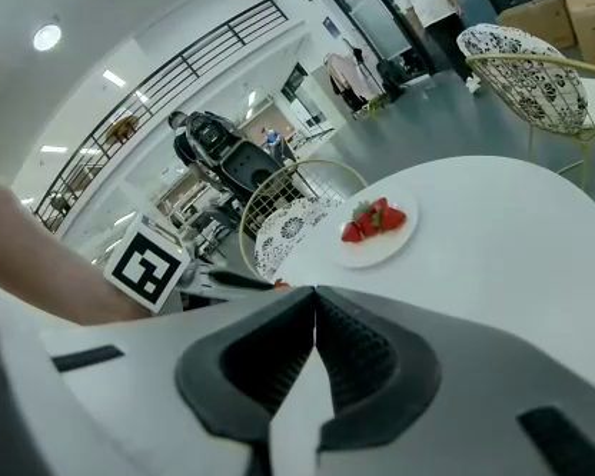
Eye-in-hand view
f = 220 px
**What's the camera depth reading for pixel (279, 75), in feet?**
Approximately 13.7 feet.

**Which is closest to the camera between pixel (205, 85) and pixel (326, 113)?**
Pixel (205, 85).

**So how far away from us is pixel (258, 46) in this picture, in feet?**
Approximately 11.2 feet.

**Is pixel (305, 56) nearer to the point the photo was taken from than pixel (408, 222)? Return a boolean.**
False

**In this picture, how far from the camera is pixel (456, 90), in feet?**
Approximately 5.9 feet.

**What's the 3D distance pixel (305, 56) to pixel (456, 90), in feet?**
Approximately 12.9 feet.

